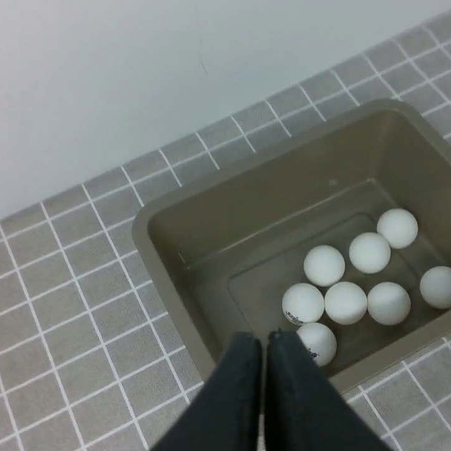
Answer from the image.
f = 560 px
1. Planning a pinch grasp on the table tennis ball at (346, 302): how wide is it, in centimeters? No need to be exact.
around 4 cm
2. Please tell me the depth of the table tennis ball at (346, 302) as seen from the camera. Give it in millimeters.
around 516 mm
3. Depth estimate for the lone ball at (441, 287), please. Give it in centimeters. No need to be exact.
around 52 cm
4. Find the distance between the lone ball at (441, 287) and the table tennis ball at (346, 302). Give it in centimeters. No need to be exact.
around 9 cm
